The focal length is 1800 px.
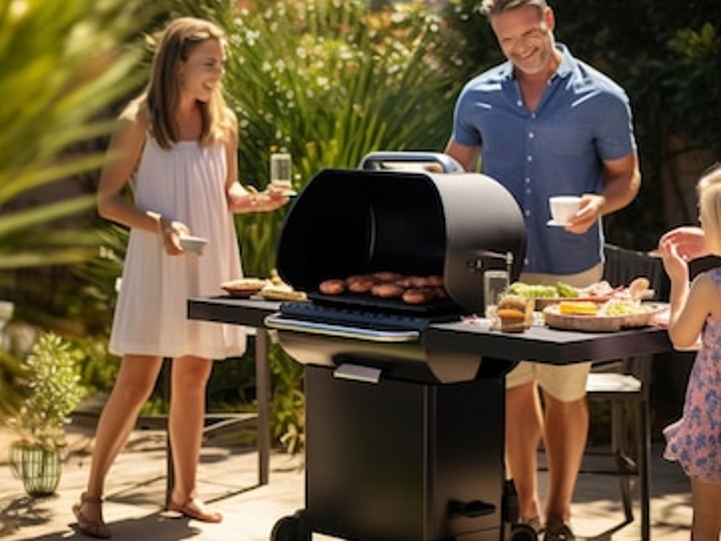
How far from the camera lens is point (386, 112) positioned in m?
8.52

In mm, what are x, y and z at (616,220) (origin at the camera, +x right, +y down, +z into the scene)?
(1251, -245, 8832)

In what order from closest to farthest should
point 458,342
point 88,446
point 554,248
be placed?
1. point 458,342
2. point 554,248
3. point 88,446

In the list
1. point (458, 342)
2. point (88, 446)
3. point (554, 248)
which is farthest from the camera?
point (88, 446)

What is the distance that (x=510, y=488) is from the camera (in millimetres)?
6084

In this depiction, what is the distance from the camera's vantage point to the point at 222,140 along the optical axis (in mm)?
6689

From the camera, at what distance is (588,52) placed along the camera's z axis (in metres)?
8.79

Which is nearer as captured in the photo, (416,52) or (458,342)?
(458,342)

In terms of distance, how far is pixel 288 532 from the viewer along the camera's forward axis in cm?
608

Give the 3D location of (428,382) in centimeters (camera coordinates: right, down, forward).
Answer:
(21, 35, 565)

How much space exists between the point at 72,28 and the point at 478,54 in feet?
25.1

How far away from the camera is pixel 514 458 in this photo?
6393 millimetres

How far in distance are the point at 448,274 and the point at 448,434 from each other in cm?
56

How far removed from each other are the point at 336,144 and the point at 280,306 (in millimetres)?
2323

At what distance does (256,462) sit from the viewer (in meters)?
8.05

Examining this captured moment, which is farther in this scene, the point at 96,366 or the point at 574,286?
the point at 96,366

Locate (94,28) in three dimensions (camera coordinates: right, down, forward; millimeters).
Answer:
(-219, -199, 1480)

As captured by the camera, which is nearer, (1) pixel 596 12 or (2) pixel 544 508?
(2) pixel 544 508

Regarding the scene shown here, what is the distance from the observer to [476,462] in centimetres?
583

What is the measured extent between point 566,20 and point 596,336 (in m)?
3.86

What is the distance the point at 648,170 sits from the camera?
883 cm

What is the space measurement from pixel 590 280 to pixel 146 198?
63.9 inches

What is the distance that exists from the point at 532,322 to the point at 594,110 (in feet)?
3.70
